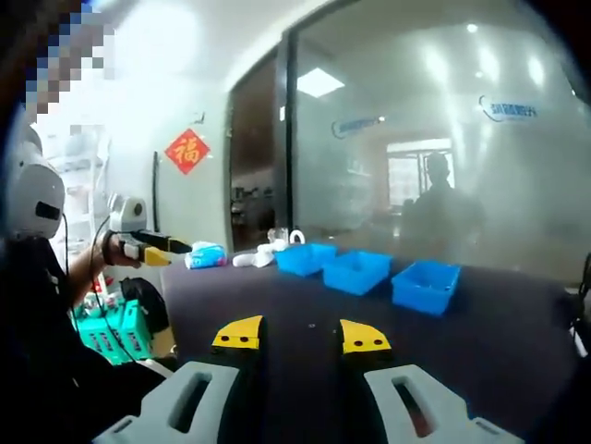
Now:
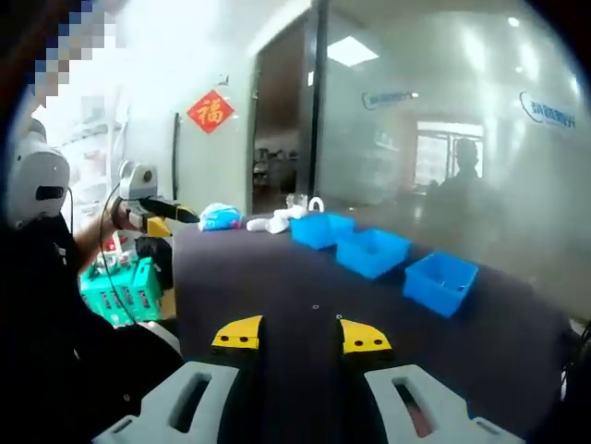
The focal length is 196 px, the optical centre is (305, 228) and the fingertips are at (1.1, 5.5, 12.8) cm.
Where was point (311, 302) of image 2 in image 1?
[306, 322]
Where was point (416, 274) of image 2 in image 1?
[402, 281]
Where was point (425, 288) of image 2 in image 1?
[413, 293]
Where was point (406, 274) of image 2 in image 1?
[393, 284]
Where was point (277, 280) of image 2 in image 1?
[270, 307]
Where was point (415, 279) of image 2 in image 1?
[402, 287]
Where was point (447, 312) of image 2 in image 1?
[437, 311]
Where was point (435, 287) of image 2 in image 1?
[422, 290]
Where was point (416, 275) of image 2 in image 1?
[403, 282]
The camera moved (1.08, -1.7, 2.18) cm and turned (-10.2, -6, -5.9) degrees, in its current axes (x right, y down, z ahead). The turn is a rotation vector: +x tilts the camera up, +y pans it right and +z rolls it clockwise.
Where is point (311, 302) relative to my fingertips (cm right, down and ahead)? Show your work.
Match in image 1: (306, 322)
Lens distortion: too large to triangulate
Depth ≈ 30.0 cm
Right of the camera ≈ 0.9 cm
Down from the camera ≈ 11.9 cm
From the fingertips = (right, down, depth) - fingertips = (0.9, 11.9, 30.0) - (1.1, 5.5, 12.8) = (-0.2, 6.4, 17.2) cm
Between the fingers? no
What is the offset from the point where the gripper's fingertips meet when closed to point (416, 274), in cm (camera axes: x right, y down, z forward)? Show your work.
Match in image 1: (402, 281)
Lens distortion: too large to triangulate
Depth ≈ 29.6 cm
Right of the camera ≈ 19.2 cm
Down from the camera ≈ 8.0 cm
From the fingertips = (right, down, depth) - fingertips = (19.2, 8.0, 29.6) - (1.1, 5.5, 12.8) = (18.1, 2.5, 16.8) cm
Between the fingers? no
